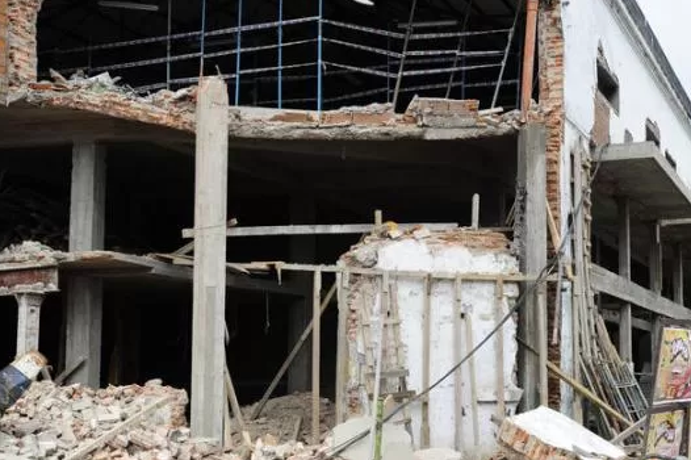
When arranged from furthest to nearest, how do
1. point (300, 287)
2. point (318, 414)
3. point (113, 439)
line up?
1. point (300, 287)
2. point (318, 414)
3. point (113, 439)

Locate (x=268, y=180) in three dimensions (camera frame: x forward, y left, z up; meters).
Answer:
(20.48, 1.42, 0.91)

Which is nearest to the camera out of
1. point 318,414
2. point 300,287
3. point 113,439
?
point 113,439

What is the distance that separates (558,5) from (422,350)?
5686mm

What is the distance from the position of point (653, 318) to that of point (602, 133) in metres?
7.84

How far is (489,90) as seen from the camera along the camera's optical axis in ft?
72.1

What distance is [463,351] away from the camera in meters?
15.0

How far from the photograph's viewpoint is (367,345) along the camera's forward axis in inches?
592

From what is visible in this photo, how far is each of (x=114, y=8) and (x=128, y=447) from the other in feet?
39.0

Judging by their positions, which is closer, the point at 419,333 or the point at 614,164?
the point at 419,333

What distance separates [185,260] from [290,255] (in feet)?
17.6

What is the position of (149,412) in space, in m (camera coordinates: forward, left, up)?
(14.01, 2.49, -2.31)

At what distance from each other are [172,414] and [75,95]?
4.79 meters

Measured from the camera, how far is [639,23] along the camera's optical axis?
2356cm

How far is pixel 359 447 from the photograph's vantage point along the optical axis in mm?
12583

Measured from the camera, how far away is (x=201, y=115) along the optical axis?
15730 millimetres

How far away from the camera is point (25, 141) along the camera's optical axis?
17.3 meters

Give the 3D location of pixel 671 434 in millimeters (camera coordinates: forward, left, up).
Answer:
(12370, -3668, -2295)

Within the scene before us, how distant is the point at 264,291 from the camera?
1968 cm

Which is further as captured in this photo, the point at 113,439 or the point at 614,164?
the point at 614,164

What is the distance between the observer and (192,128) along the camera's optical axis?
53.2 feet

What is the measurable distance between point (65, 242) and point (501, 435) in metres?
9.60
